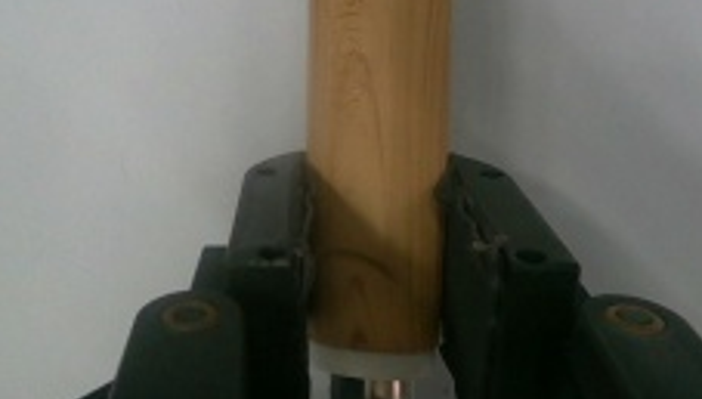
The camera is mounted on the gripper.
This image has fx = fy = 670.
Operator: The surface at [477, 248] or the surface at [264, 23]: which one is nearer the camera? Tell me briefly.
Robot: Should be the surface at [477, 248].
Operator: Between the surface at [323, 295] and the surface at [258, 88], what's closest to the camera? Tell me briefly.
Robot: The surface at [323, 295], by the look of it.
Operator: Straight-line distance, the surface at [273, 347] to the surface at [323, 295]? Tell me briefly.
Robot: Around 0.7 inches.
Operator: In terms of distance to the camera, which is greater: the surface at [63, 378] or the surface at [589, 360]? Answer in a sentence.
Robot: The surface at [63, 378] lies farther out.
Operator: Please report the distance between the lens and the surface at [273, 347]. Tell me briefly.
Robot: Estimated at 3.0 inches.
